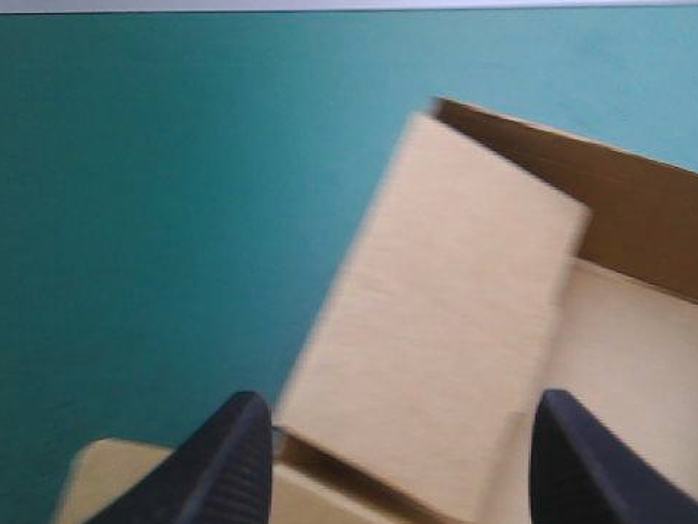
Operator: Estimate the left/right move needed to align the gripper with the box at pixel x=675, y=276.
[A] 16.2 cm to the right
[B] 16.2 cm to the left
Robot: A
Operator: What is the depth value of the box at pixel x=675, y=276?
[A] 41.3 cm
[B] 82.7 cm
Robot: A
